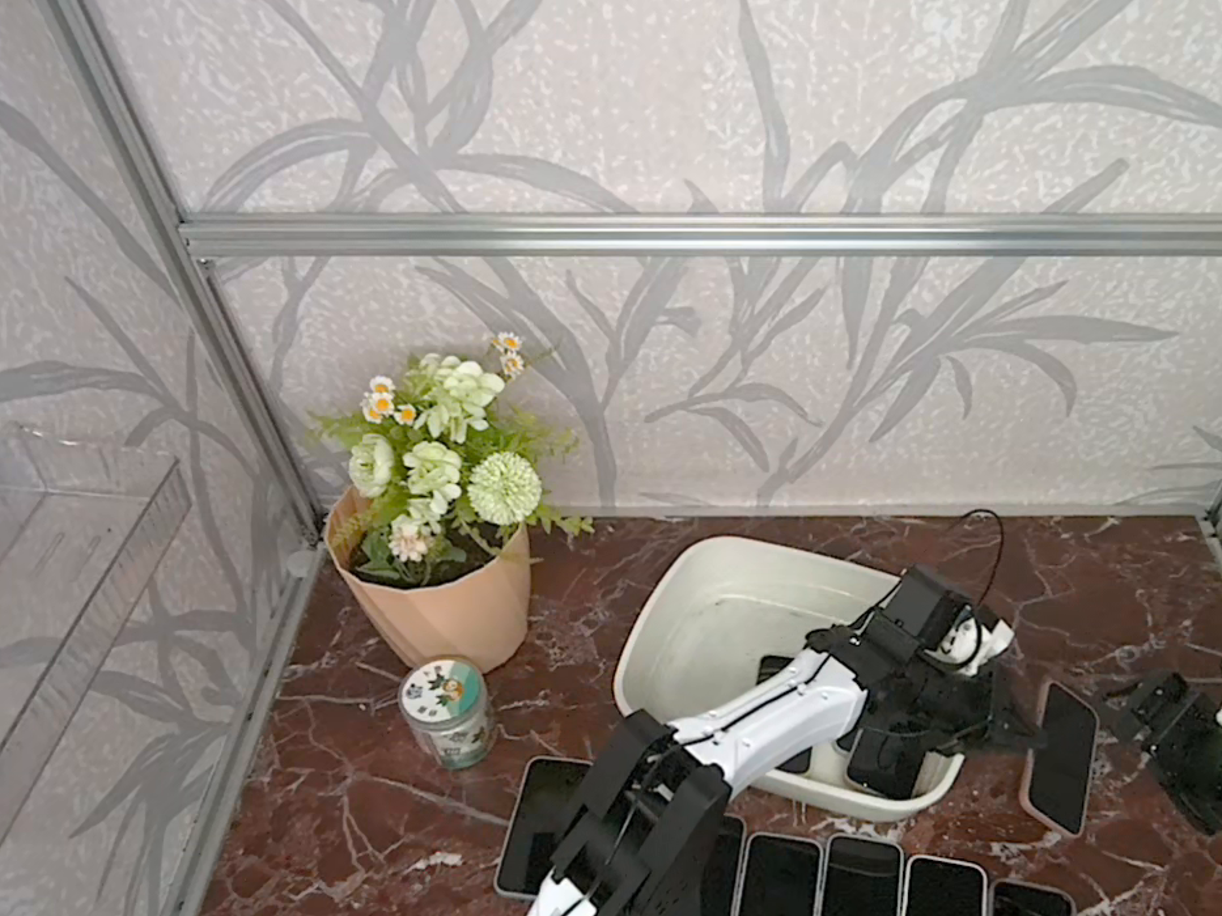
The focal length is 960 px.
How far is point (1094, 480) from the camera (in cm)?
125.0
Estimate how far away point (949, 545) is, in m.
1.203
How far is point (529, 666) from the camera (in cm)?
108.4
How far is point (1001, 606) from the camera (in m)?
1.140
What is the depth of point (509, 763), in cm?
100.4
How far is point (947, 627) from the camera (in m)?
0.849
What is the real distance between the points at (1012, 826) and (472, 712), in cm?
54.8
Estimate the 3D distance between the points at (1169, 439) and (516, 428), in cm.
80.0
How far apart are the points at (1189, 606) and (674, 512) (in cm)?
63.8
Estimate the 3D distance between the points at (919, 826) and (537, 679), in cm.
44.0
